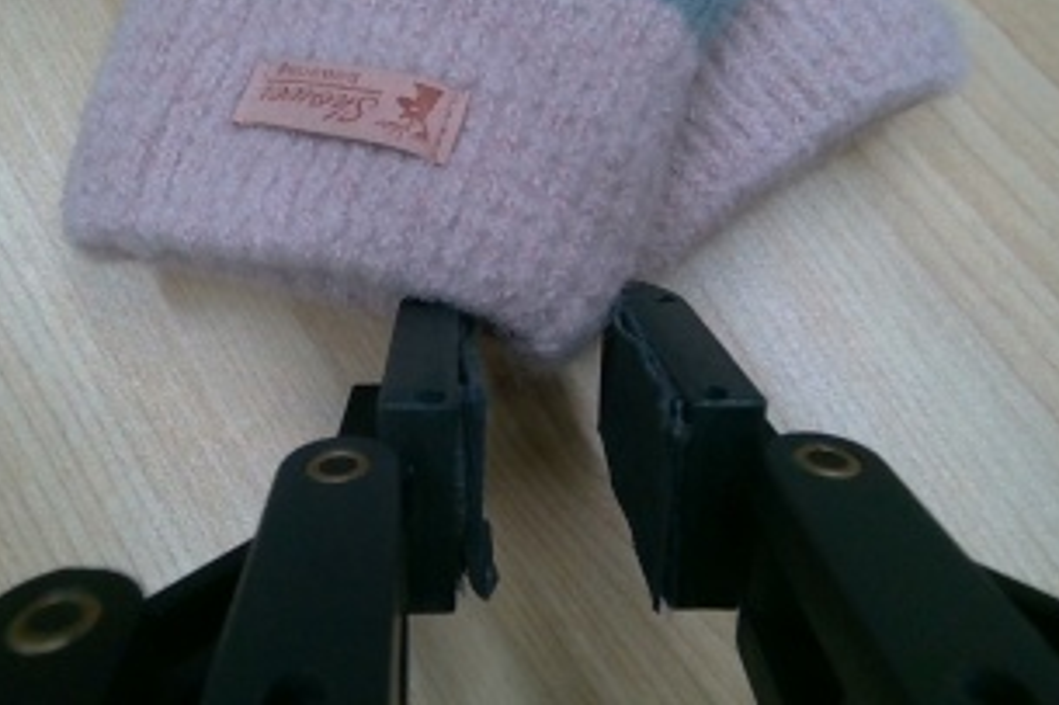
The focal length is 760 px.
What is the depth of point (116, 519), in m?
0.111
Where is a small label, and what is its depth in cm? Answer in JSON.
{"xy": [394, 109], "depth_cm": 10.6}
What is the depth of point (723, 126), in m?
0.117
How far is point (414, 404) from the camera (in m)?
0.071
